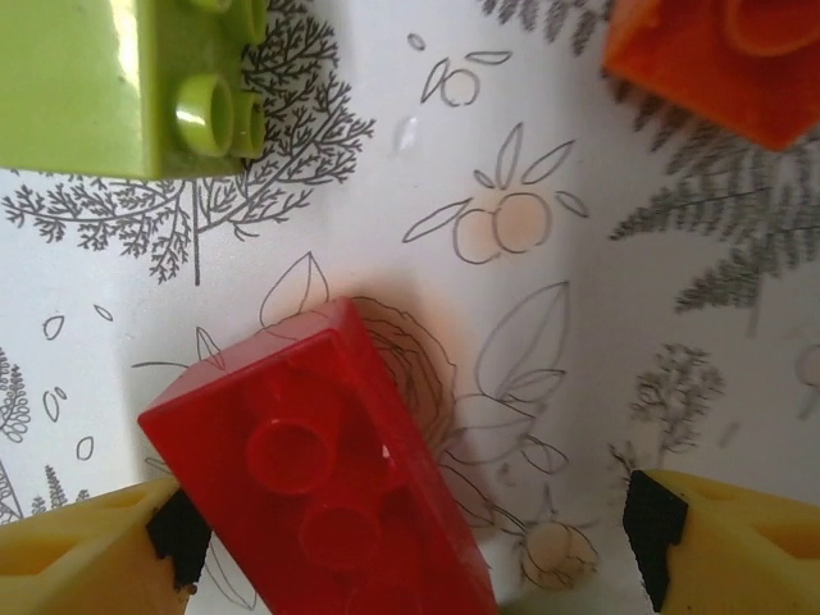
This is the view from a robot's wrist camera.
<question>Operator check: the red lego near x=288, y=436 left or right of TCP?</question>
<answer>left</answer>
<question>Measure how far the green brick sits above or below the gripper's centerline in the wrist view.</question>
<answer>up by 7.1 cm</answer>
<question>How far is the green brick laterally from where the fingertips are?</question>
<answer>left by 3.1 cm</answer>
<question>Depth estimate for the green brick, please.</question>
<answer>approximately 5.1 cm</answer>
